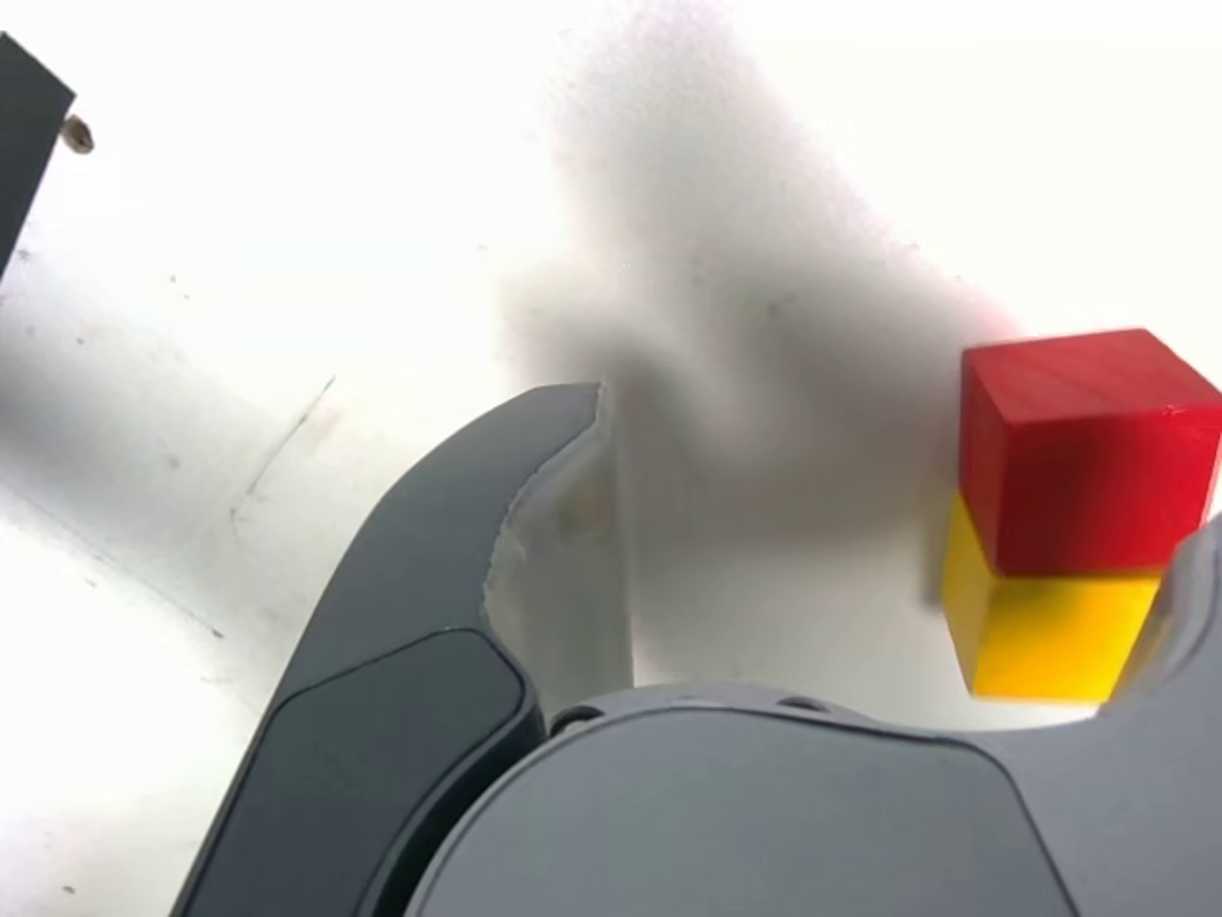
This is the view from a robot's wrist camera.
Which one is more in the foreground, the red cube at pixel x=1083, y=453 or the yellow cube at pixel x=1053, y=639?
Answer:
red cube
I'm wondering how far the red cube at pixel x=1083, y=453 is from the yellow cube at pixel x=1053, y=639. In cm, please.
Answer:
5.0
